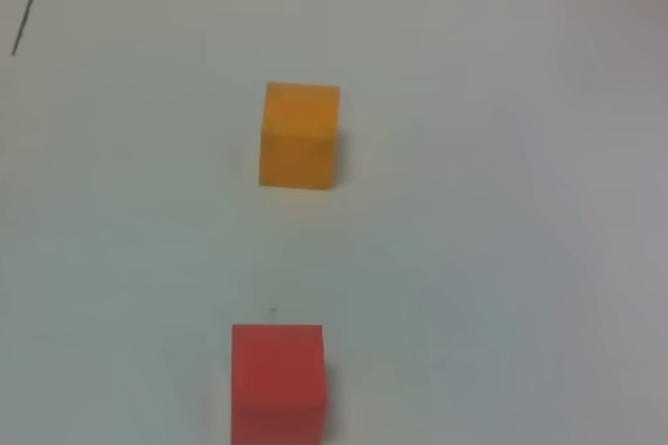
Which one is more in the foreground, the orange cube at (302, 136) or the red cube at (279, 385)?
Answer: red cube
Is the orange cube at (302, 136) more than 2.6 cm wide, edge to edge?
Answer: yep
